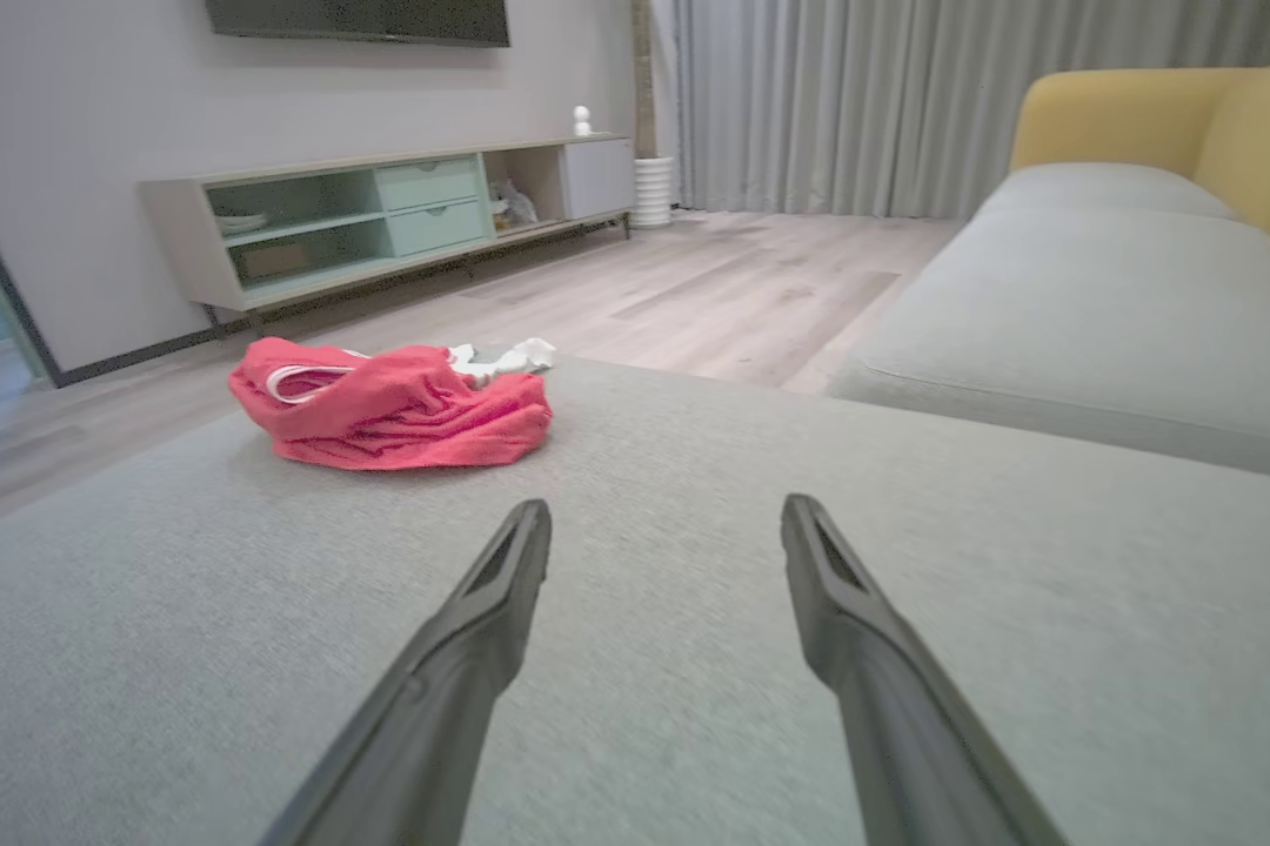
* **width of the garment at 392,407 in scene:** 7.3 cm
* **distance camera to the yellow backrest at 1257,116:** 139.2 cm
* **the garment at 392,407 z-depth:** 35.6 cm
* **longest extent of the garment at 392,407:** 19.7 cm
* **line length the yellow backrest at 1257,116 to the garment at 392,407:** 217.3 cm
